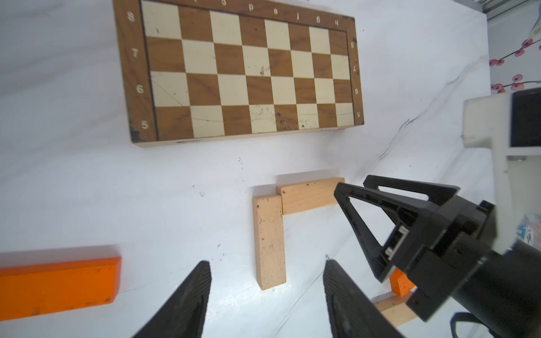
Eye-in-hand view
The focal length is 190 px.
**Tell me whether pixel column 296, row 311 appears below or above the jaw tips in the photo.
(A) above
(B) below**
B

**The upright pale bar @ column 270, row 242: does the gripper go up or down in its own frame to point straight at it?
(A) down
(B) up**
A

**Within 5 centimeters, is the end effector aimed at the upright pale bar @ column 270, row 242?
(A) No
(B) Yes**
A

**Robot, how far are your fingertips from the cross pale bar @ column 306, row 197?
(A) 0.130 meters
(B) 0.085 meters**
A

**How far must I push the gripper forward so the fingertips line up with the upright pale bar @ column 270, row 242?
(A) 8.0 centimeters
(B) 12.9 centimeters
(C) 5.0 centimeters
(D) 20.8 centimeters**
A

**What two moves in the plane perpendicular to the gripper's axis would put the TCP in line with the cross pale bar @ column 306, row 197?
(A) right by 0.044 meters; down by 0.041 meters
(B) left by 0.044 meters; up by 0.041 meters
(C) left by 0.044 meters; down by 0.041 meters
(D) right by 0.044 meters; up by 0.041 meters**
A

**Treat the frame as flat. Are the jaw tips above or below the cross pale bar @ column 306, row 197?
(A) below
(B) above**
A

